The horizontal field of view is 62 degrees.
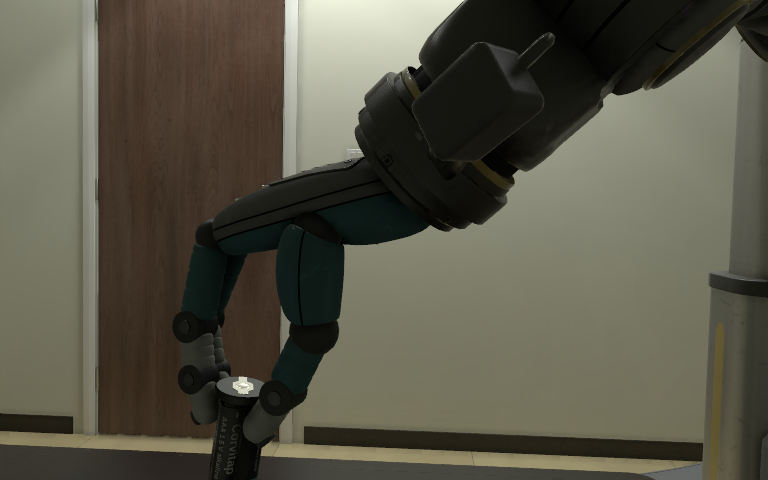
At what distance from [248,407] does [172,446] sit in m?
2.625

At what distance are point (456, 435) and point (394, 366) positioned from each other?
382 mm

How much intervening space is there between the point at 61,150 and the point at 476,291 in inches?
72.12

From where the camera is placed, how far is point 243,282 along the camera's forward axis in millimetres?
2670

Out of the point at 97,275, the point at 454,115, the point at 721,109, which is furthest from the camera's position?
the point at 97,275

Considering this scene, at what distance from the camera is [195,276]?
0.256 metres

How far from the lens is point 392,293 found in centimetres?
263.4

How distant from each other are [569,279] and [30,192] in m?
2.279

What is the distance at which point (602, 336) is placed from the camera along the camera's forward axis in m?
2.593

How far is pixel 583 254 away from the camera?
8.466 ft

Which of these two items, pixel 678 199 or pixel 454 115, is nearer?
pixel 454 115

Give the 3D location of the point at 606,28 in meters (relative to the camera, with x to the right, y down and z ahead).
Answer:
(0.067, -0.064, 0.192)

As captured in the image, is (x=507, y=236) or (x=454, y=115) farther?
(x=507, y=236)

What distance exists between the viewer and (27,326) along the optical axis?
107.56 inches

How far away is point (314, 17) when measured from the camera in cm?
259.4

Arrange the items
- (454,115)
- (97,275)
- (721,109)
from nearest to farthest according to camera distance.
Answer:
(454,115) < (721,109) < (97,275)

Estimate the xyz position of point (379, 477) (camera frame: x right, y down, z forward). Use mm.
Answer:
(-4, 223, 600)

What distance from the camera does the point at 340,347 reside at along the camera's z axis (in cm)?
265.8

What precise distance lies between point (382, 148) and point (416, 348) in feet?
8.112

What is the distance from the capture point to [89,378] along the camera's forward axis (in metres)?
2.714

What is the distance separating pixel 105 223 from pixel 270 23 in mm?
1084

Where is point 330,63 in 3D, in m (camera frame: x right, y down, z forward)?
(-0.218, -0.719, 2.600)
